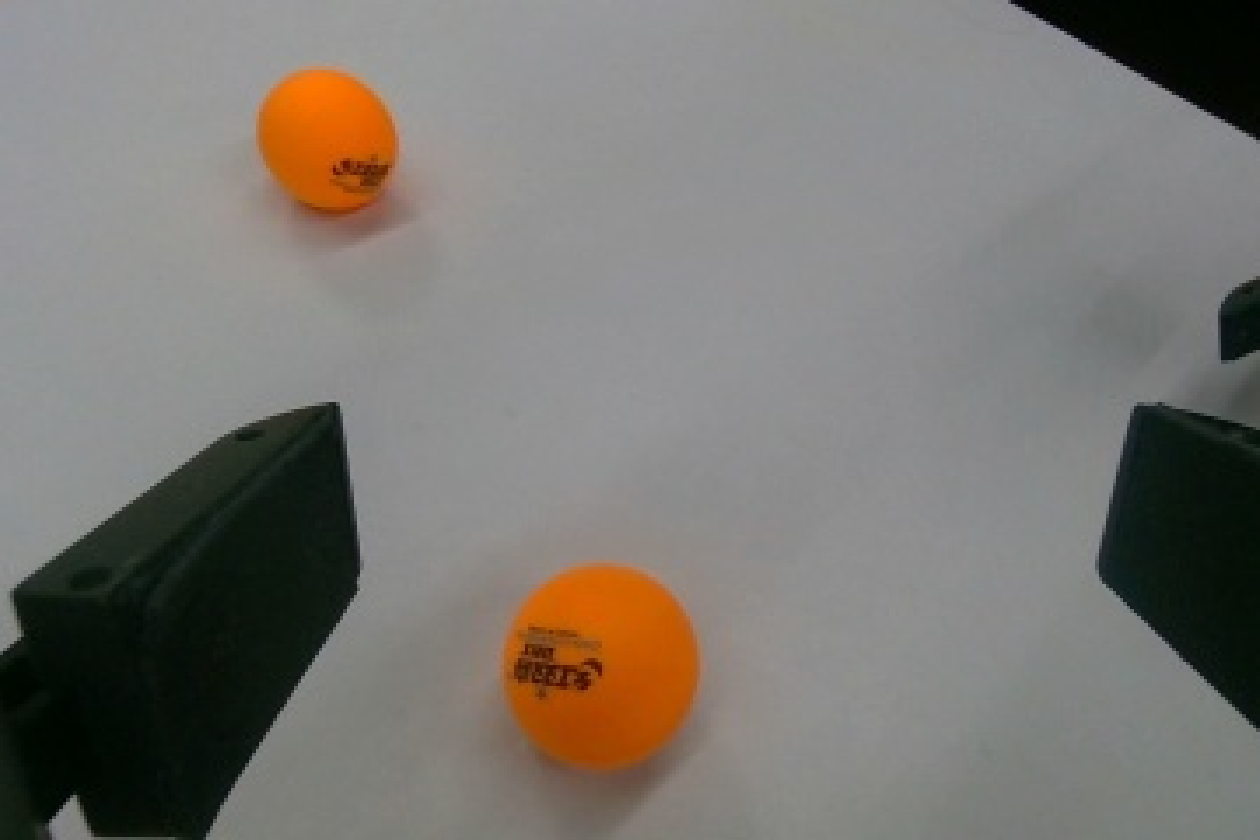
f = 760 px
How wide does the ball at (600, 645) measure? ~3.7 cm
